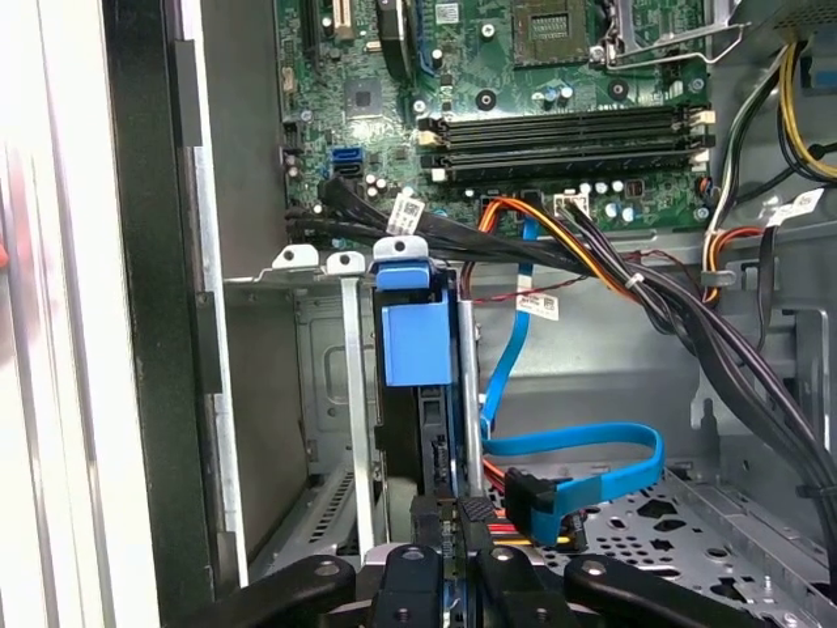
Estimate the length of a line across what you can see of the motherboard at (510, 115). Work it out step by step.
Physical size ≈ 24.2 cm
Endpoints: (281, 115), (713, 115)
Size in the image = 713 − 281 = 432 px
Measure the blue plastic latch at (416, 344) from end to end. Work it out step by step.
Physical size ≈ 2.6 cm
Endpoints: (415, 304), (419, 385)
Size in the image = √((419 − 415)² + (385 − 304)²) = 81 px
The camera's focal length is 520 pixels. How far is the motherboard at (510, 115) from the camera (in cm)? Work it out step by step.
Depth = focal length × physical size ÷ size in the image = 520 × 24.2 ÷ 432 = 29.1 cm
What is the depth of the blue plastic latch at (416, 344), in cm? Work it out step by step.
Depth = focal length × physical size ÷ size in the image = 520 × 2.6 ÷ 81 = 16.7 cm
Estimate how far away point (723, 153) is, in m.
0.300
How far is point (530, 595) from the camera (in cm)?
9.5
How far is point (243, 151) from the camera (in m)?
0.238
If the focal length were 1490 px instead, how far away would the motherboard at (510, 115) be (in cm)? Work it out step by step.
Depth = focal length × physical size ÷ size in the image = 1490 × 24.2 ÷ 432 = 83.5 cm
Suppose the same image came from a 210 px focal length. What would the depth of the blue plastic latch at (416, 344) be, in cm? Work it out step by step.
Depth = focal length × physical size ÷ size in the image = 210 × 2.6 ÷ 81 = 6.7 cm
